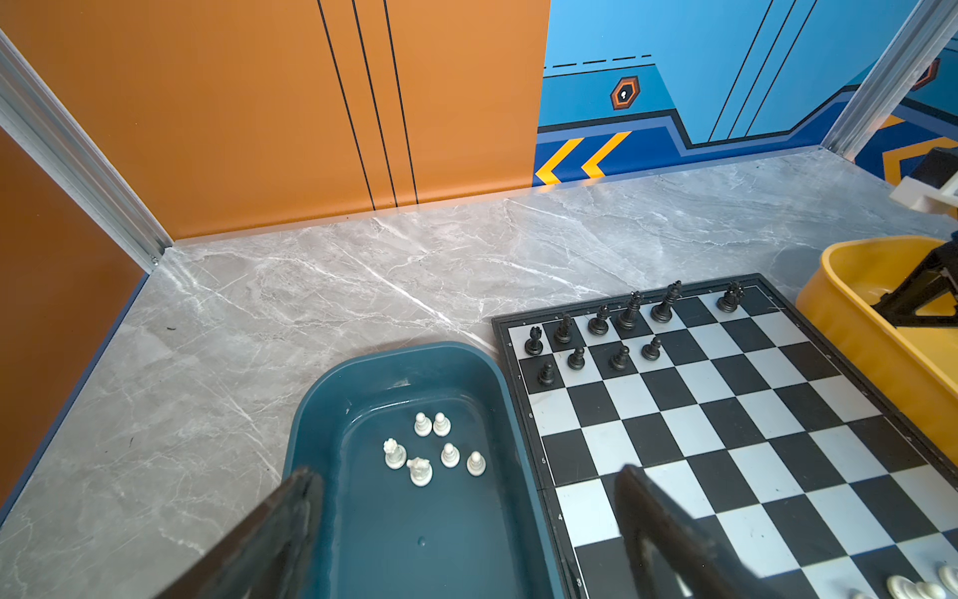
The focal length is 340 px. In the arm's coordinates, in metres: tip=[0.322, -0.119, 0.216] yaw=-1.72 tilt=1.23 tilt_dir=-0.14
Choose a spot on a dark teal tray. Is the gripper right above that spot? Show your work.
Dark teal tray: pixel (320, 395)
Spot straight below the gripper: (470, 578)
Gap right in the image: about -0.118 m
Gap up in the image: about 0.106 m
Image right, in the arm's axes = (cos(yaw), sin(yaw)) = (cos(-1.72), sin(-1.72)) = (-0.149, -0.989)
Image up, in the arm's axes = (-sin(yaw), cos(yaw)) = (0.989, -0.149)
Move = gap right * image right + gap up * image up = -0.118 * (-0.149, -0.989) + 0.106 * (0.989, -0.149) = (0.122, 0.101) m
Goal = tip + move = (0.322, -0.119) + (0.122, 0.101) = (0.444, -0.018) m
Distance to move = sqrt(0.122^2 + 0.101^2) = 0.158 m
Lined up (within 0.02 m)? 0.158 >= 0.02, so no
